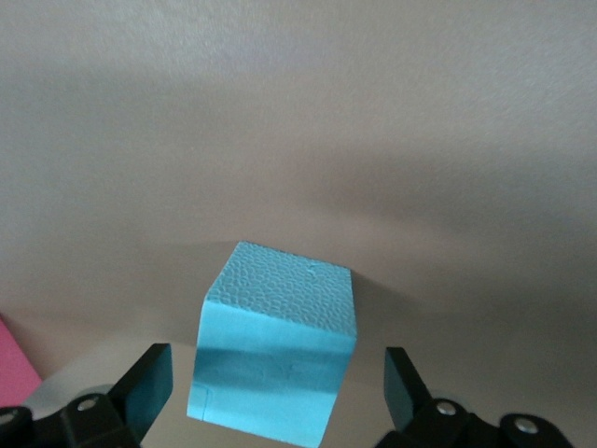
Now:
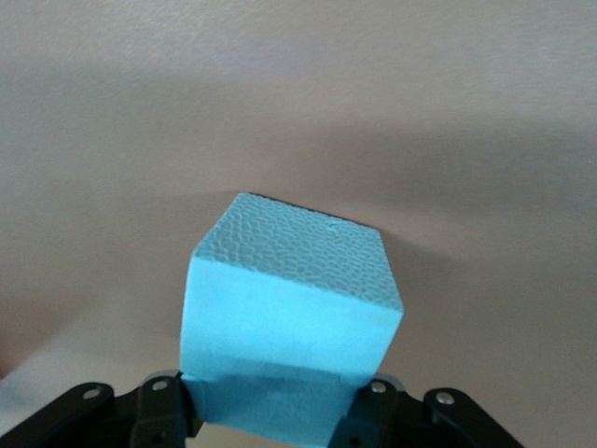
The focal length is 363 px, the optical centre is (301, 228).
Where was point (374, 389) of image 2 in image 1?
on the gripper
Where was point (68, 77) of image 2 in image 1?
[137, 140]
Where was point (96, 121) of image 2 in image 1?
[155, 175]
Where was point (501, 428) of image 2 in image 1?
on the gripper
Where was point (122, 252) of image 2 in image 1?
[164, 280]
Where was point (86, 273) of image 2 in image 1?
[130, 296]
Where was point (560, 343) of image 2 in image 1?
[528, 376]
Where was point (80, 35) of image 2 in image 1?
[152, 108]
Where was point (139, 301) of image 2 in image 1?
[174, 321]
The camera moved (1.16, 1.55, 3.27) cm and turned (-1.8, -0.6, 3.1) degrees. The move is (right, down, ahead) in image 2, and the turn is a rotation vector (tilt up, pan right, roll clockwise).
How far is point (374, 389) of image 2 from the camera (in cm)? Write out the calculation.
Same point in image 1: it moves with the camera, so can't triangulate
Depth by eye ≈ 11.4 cm
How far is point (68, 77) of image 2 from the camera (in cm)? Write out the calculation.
Same point in image 1: (137, 140)
Lens distortion: small
Corrected for the turn = (137, 140) rotated by (1.8, 0.6, -3.1) degrees = (135, 137)
Parallax in x = 135 - 68 = 67 px
Pixels from centre = 135 - 301 = -166 px
Depth = (focal length * move right - pixels from centre * move ahead) / parallax = (363 * 1.16 - (-166) * 3.27) / 67 = (421.08 - (-542.82)) / 67 = 963.9 / 67 = 14.4 cm
